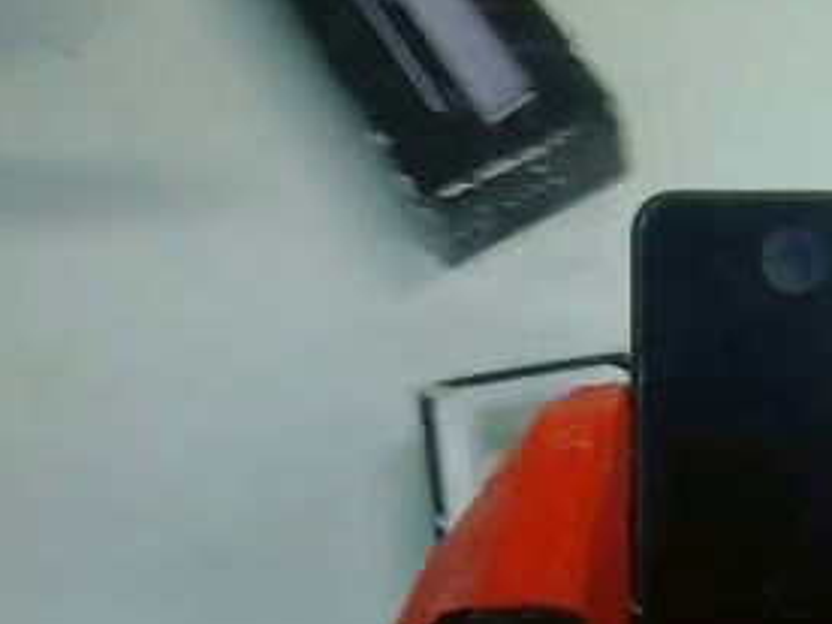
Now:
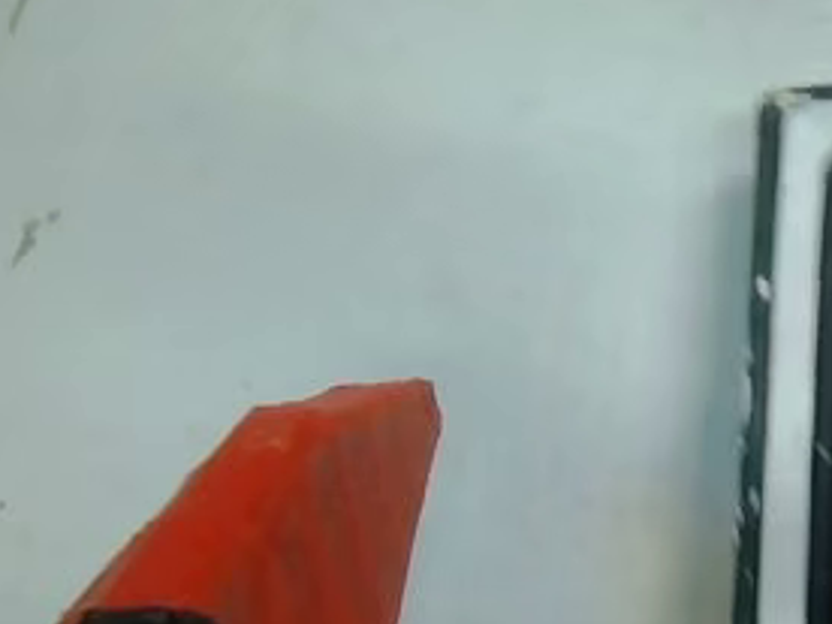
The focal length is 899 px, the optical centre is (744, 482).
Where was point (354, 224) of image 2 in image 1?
[118, 517]
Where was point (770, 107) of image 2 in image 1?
[423, 396]
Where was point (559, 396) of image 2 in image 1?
[308, 616]
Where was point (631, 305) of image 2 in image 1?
[352, 538]
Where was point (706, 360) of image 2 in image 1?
[415, 566]
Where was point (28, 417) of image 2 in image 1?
out of view
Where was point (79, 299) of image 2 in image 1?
out of view
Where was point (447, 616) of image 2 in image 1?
out of view
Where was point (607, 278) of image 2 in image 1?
[330, 522]
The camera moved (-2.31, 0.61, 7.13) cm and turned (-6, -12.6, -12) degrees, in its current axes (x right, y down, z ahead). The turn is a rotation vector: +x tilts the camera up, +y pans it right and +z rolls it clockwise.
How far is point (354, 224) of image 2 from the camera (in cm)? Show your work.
Match in image 1: (118, 517)
Lens distortion: small
Corrected for the turn = (118, 517) rotated by (6, 12.6, 12) degrees = (386, 326)
Parallax in y = 326 - 224 = 102 px
Pixels from centre = 326 - 482 = -156 px
Depth = (focal length * move down - pixels from centre * move ahead) / parallax = (899 * 0.61 - (-156) * 7.13) / 102 = (548.39 - (-1112.28)) / 102 = 1660.67 / 102 = 16.3 cm
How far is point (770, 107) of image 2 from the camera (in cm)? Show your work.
Match in image 1: (423, 396)
Lens distortion: small
Corrected for the turn = (423, 396) rotated by (6, 12.6, 12) degrees = (661, 264)
Parallax in y = 264 - 107 = 157 px
Pixels from centre = 264 - 482 = -218 px
Depth = (focal length * move down - pixels from centre * move ahead) / parallax = (899 * 0.61 - (-218) * 7.13) / 157 = (548.39 - (-1554.34)) / 157 = 2102.73 / 157 = 13.4 cm
